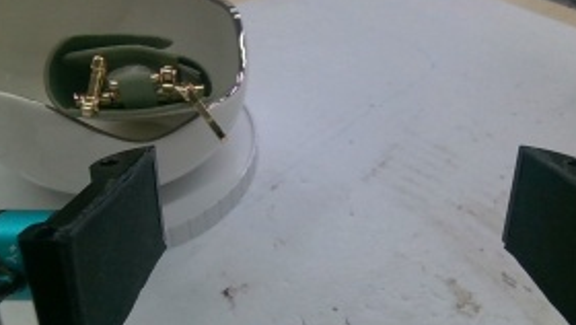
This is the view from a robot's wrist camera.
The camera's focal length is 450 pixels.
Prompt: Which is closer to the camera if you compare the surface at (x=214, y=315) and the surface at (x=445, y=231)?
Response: the surface at (x=214, y=315)

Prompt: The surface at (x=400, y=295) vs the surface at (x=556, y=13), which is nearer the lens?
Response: the surface at (x=400, y=295)

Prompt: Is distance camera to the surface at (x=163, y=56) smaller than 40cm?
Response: yep

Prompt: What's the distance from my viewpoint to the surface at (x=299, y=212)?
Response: 25.3cm

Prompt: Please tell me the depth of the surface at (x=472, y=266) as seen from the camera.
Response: 23.5cm

